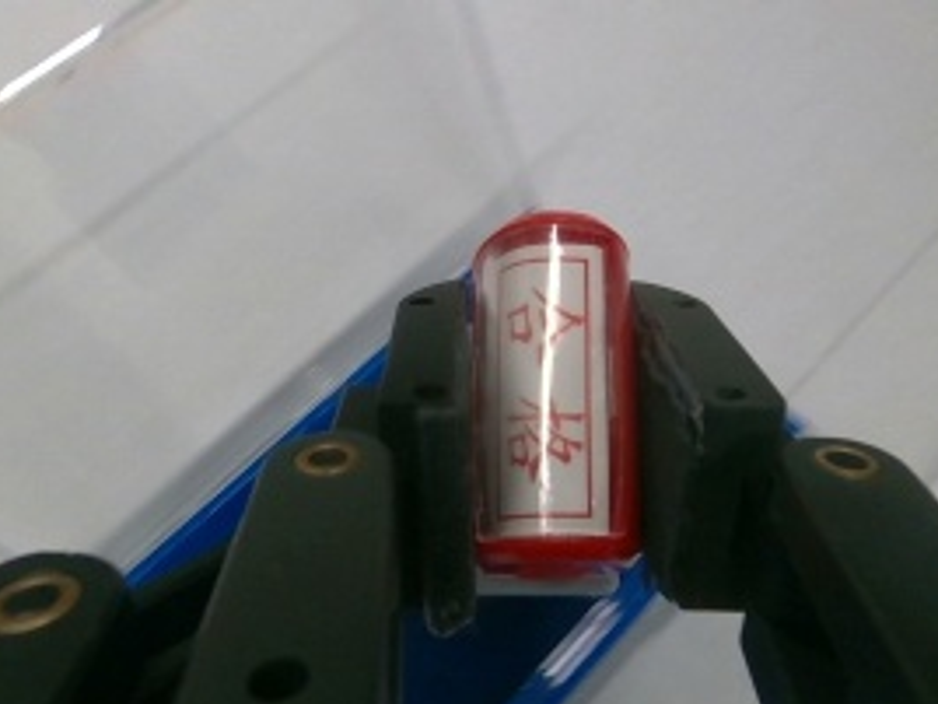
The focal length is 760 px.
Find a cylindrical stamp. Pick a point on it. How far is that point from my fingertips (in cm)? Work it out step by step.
Where the fingertips would meet: pixel (527, 387), depth ≈ 10.8 cm
Cylindrical stamp: pixel (551, 309), depth ≈ 10.3 cm
Ahead = object depth - fingertip depth = 10.3 - 10.8 = -0.5 cm
Right of the fingertips ≈ 0.3 cm
Down from the fingertips ≈ -1.0 cm
Distance = sqrt(ahead^2 + right^2 + down^2) = sqrt((-0.5)^2 + 0.3^2 + (-1.0)^2) = 1.2 cm
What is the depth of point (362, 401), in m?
0.10
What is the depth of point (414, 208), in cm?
21.0
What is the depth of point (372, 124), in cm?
22.1
